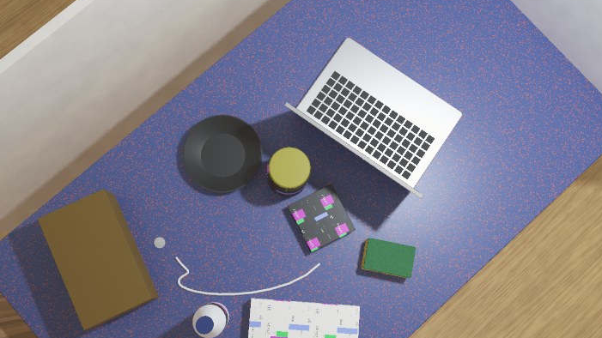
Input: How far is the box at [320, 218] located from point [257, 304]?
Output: 0.22m
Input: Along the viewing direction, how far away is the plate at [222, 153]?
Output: 1.34m
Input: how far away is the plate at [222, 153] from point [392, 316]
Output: 0.50m
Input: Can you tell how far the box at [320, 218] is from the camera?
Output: 1.30m
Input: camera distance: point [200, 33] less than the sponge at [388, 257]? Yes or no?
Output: no
